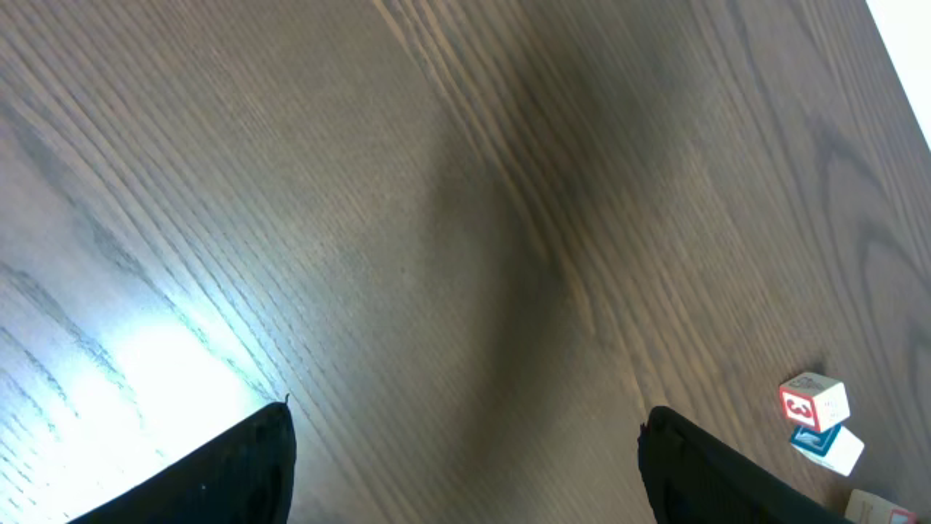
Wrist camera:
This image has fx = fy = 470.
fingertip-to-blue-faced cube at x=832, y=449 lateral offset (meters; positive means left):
-0.276
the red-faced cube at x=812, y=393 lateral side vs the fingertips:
right
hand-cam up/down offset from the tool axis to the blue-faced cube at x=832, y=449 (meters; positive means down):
+0.210
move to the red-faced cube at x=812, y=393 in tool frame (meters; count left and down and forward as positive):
[-0.259, +0.172, +0.203]
